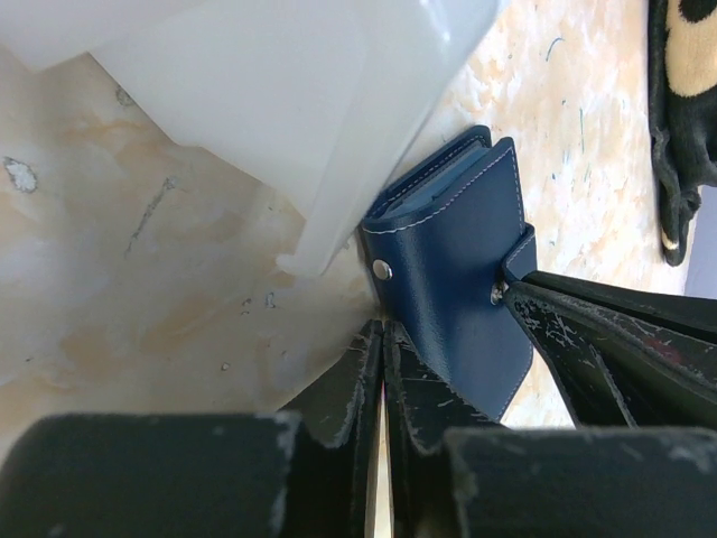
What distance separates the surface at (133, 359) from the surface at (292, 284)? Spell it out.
forty-two millimetres
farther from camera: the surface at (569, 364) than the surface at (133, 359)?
yes
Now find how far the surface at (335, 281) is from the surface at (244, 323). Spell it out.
thirty millimetres
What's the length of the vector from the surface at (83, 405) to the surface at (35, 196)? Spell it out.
forty-one millimetres
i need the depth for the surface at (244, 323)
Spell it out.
one hundred nineteen millimetres
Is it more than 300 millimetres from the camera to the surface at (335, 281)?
no
